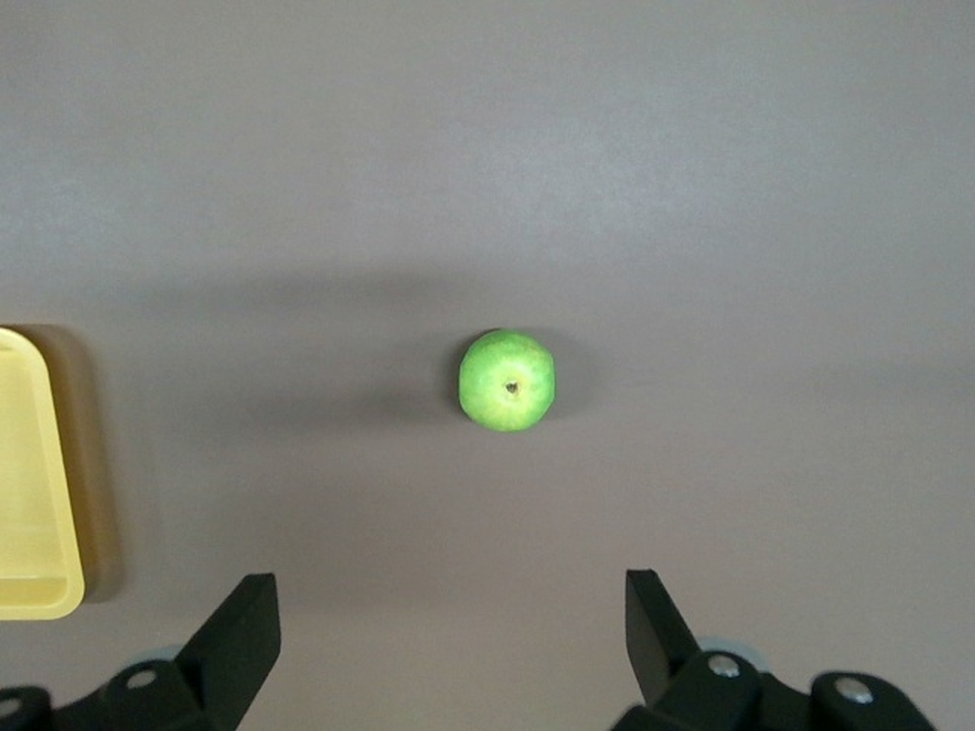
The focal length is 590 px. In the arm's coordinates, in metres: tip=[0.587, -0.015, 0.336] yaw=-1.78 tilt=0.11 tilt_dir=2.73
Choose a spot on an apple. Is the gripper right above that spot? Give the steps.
Apple: pixel (506, 389)
Spot straight below the gripper: (480, 366)
Gap right in the picture ≈ 0.019 m
Gap up in the picture ≈ -0.017 m
Picture right, in the arm's axes = (cos(yaw), sin(yaw)) = (cos(-1.78), sin(-1.78)) = (-0.208, -0.978)
Picture up, in the arm's axes = (-sin(yaw), cos(yaw)) = (0.978, -0.208)
Move = gap right * picture right + gap up * picture up = 0.019 * (-0.208, -0.978) + (-0.017) * (0.978, -0.208) = (-0.021, -0.015) m
Target = tip + move = (0.587, -0.015) + (-0.021, -0.015) = (0.566, -0.030) m
Distance to move = sqrt((-0.021)^2 + (-0.015)^2) = 0.026 m
Lined up (within 0.02 m)? 0.026 >= 0.02, so no
